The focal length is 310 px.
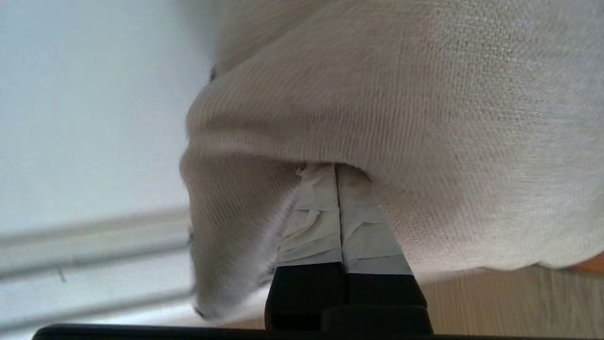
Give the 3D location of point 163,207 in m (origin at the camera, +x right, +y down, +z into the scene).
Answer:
(-0.107, 0.026, 0.234)

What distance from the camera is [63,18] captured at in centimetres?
20.8

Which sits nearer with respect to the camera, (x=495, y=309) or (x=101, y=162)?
(x=101, y=162)

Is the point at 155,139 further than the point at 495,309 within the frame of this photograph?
No

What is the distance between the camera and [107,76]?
216 millimetres

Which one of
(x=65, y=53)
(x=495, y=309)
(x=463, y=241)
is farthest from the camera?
(x=495, y=309)

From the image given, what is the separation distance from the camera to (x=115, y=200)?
0.748ft

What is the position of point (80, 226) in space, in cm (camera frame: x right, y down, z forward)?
(-16.5, 4.0, 22.7)

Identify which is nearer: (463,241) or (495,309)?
(463,241)

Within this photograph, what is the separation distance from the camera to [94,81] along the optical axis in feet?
0.706

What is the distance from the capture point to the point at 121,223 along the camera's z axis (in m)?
0.231

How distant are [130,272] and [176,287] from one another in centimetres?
3.7

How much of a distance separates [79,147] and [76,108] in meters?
0.028

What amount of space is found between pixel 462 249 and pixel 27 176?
0.917 ft

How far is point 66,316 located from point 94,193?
10.1cm

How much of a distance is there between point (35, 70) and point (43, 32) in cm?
2.6

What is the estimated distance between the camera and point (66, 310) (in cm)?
23.5

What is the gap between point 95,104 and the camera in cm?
21.7

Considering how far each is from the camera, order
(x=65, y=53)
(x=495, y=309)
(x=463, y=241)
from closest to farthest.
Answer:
1. (x=463, y=241)
2. (x=65, y=53)
3. (x=495, y=309)

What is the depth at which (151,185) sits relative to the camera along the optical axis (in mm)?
231

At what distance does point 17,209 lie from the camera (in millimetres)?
218

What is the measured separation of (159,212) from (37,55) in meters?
0.134

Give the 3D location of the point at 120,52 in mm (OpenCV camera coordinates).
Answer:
(-129, -85, 216)
